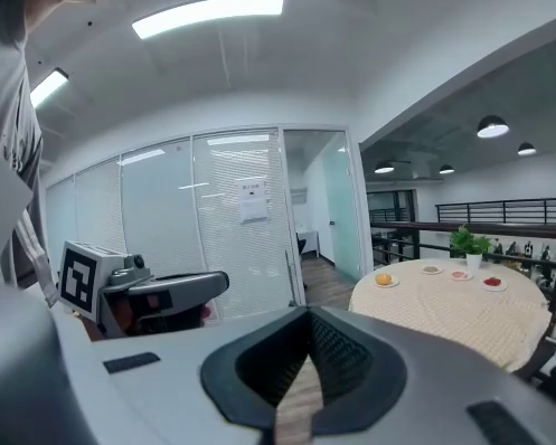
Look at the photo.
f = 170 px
**Question:** Is pixel column 331, row 176 more distant from the camera than 20 feet?
**Answer:** No.

**Question:** Is the orange food at column 384, row 276 more distant from the camera than 5.3 feet?
**Answer:** No.

**Question:** Is the table at column 455, row 302 more distant from the camera than 0.9 feet?
**Answer:** Yes.

**Question:** Is pixel column 244, row 81 more distant from the camera than 4.9 feet?
**Answer:** Yes.

